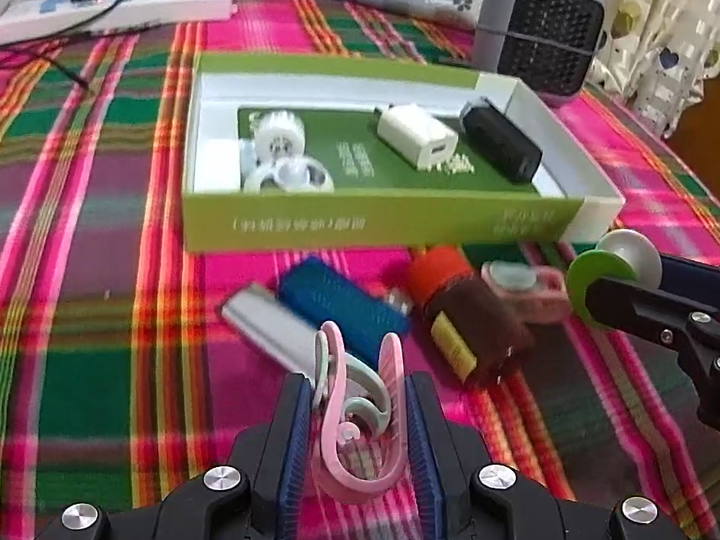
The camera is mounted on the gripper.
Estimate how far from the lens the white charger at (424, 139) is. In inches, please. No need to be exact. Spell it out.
Eleven inches.
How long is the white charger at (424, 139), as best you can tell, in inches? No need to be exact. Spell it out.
Two inches.
